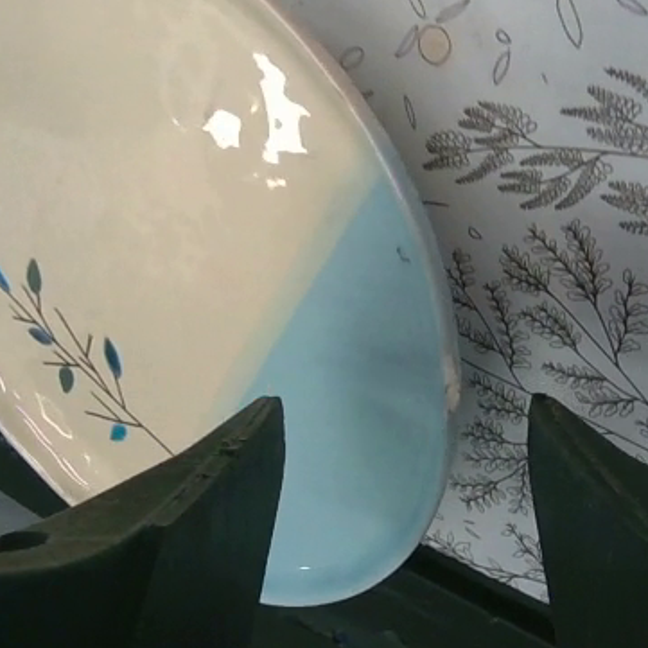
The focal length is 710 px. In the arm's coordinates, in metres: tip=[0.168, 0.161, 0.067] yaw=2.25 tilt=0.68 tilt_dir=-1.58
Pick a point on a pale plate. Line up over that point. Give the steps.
Pale plate: pixel (162, 214)
Going straight down, the gripper lands at: (436, 383)
Error right in the image ≈ -0.079 m
Error up in the image ≈ 0.028 m
Image right, in the arm's axes = (cos(yaw), sin(yaw)) = (cos(2.25), sin(2.25)) = (-0.628, 0.778)
Image up, in the arm's axes = (-sin(yaw), cos(yaw)) = (-0.778, -0.628)
Move = error right × image right + error up × image up = -0.079 × (-0.628, 0.778) + 0.028 × (-0.778, -0.628) = (0.028, -0.079) m
Goal = tip + move = (0.168, 0.161) + (0.028, -0.079) = (0.196, 0.082) m
Length of the move = √(0.028² + (-0.079)²) = 0.084 m
Lined up already (within 0.02 m)? 0.084 ≥ 0.02, so no
